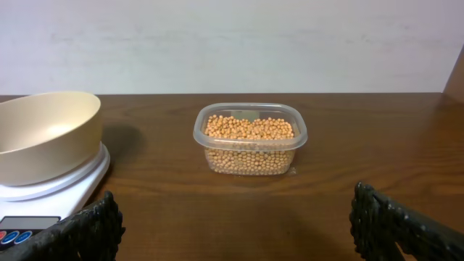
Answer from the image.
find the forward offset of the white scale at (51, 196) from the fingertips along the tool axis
0.156 meters.
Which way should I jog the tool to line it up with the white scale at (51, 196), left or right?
Left.
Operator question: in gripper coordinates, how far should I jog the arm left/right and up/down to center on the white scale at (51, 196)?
0.224 meters left; 0.126 meters down.
